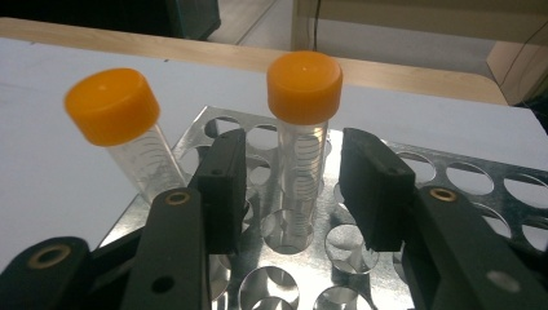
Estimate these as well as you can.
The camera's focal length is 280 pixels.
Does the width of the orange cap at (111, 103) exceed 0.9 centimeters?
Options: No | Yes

Yes

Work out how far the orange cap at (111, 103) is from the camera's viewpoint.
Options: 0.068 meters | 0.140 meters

0.068 meters

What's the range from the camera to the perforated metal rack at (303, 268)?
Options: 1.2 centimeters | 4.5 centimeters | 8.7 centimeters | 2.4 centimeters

8.7 centimeters

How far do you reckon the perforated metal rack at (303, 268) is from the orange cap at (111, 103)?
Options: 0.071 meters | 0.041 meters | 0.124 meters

0.071 meters

